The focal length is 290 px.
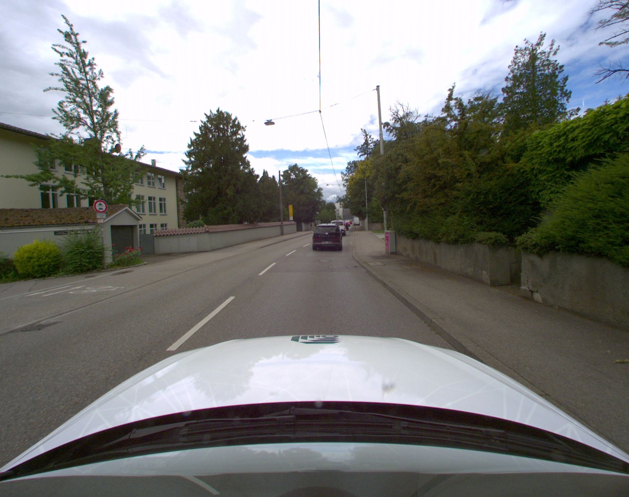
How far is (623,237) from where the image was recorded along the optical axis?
3407mm

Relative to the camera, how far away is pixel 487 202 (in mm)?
6820

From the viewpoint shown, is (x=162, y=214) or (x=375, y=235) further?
(x=162, y=214)

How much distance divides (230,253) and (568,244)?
696 inches

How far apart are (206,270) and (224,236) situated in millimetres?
12255

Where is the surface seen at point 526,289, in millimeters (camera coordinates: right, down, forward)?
(3693, 692, 5186)

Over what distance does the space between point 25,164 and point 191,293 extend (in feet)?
68.6

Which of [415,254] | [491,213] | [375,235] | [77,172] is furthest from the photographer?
[375,235]

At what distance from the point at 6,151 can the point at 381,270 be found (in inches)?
946

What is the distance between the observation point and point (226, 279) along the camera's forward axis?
354 inches

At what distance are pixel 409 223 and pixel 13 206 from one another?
78.7ft

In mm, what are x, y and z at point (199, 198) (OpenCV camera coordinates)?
(-11406, -4927, 28337)

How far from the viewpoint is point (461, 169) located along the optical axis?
720 centimetres

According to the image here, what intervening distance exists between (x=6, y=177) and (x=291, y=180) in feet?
171

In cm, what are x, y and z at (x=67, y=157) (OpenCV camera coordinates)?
(-1676, -609, 1904)

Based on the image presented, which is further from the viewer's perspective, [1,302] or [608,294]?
[1,302]

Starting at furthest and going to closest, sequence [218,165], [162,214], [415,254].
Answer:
1. [162,214]
2. [218,165]
3. [415,254]

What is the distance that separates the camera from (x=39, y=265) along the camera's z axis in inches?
463

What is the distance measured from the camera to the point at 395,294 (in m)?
6.43

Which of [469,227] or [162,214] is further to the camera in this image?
[162,214]

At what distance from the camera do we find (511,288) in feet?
19.9

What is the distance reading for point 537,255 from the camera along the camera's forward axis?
4883 mm

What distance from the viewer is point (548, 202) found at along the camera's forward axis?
4585mm
